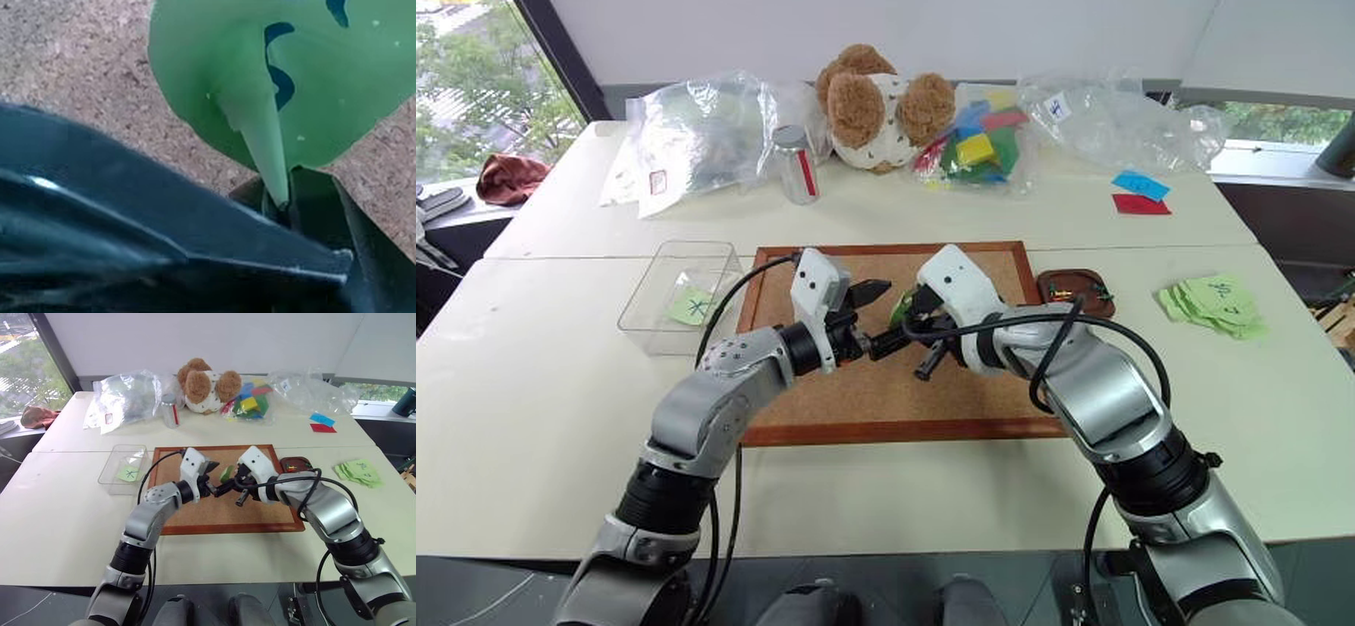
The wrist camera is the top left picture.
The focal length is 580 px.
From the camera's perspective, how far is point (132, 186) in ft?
0.209

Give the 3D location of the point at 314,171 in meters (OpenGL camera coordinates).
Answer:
(0.019, -0.003, -0.100)

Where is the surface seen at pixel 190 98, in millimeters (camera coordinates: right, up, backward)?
(-3, 10, -104)

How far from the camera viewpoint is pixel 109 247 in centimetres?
6.1

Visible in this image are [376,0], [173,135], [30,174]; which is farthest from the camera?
[173,135]

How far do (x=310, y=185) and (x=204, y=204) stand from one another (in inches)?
1.31

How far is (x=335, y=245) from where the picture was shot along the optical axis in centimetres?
7.6

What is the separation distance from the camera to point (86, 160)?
0.063m

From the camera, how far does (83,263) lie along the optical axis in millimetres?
61

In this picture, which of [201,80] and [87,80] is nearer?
[201,80]

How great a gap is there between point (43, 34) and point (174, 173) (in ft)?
0.437

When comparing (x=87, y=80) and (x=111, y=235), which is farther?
(x=87, y=80)

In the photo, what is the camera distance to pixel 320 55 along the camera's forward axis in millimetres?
101

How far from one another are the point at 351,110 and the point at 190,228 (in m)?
0.053

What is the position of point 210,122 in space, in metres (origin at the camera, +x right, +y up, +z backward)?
(0.001, 0.006, -0.107)

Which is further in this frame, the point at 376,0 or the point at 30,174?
the point at 376,0

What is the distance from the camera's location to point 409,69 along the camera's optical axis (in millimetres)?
102

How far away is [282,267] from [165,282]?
0.045ft

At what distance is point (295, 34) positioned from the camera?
9.9 cm

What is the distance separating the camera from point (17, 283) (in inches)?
2.43

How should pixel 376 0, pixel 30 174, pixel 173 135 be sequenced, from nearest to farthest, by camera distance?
1. pixel 30 174
2. pixel 376 0
3. pixel 173 135

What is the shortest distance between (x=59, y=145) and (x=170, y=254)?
17 millimetres
